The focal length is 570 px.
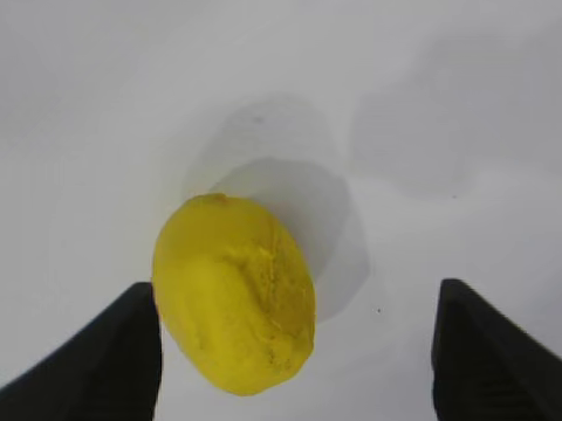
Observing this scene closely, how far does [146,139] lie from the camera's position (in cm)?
21.0

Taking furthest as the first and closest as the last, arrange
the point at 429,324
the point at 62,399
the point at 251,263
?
the point at 429,324
the point at 251,263
the point at 62,399

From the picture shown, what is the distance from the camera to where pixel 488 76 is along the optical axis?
22.1 cm

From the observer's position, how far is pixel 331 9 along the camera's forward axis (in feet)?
0.677

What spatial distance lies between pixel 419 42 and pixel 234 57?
0.229ft

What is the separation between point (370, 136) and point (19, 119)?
0.415ft

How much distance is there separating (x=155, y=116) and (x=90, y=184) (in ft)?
0.112

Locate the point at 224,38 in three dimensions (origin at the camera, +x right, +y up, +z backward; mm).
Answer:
(-20, 61, -204)

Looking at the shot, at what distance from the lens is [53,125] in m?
0.205

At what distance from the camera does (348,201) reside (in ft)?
0.747

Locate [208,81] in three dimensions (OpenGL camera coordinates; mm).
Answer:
(-26, 47, -207)

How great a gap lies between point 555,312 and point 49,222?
8.50 inches

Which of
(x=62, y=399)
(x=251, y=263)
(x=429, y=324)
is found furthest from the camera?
(x=429, y=324)

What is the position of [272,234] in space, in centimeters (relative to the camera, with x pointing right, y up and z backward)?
(-0.3, -0.8, -19.7)

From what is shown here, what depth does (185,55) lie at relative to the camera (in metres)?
0.204

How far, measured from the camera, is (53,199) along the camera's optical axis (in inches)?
8.32

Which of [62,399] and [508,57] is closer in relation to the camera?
[62,399]

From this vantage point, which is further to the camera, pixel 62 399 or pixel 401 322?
pixel 401 322

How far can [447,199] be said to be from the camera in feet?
0.766

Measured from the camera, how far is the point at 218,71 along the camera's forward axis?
0.678ft

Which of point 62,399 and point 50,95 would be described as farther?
point 50,95

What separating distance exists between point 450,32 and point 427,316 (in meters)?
0.118

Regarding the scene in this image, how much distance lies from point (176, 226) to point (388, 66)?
99mm
